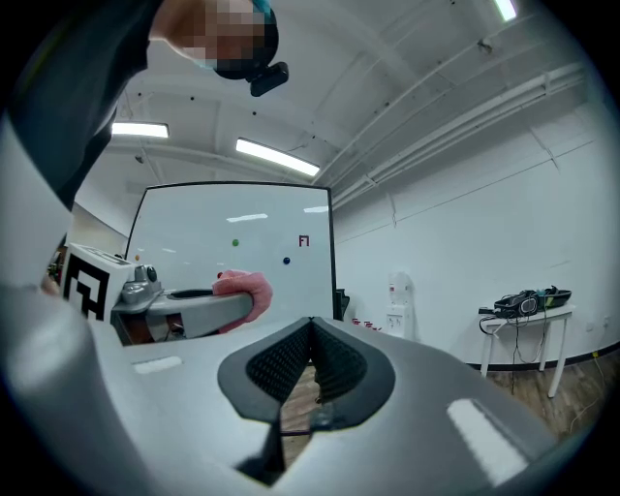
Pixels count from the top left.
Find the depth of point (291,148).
2.56 m
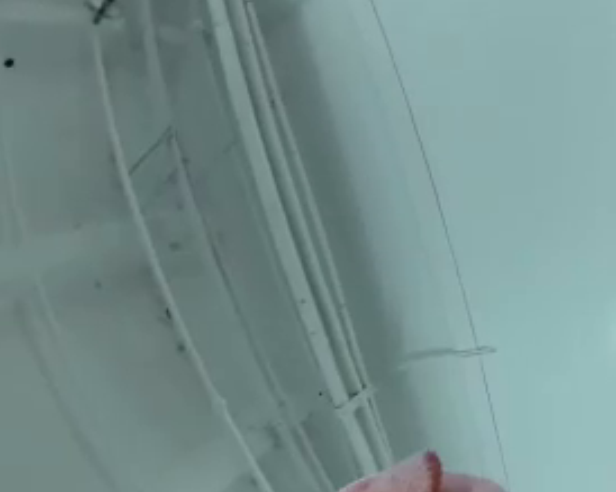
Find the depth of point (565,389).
1.41 m
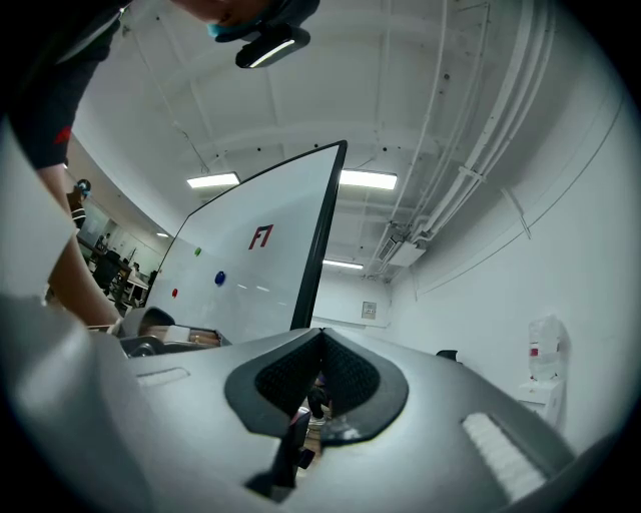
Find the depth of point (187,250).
0.51 m
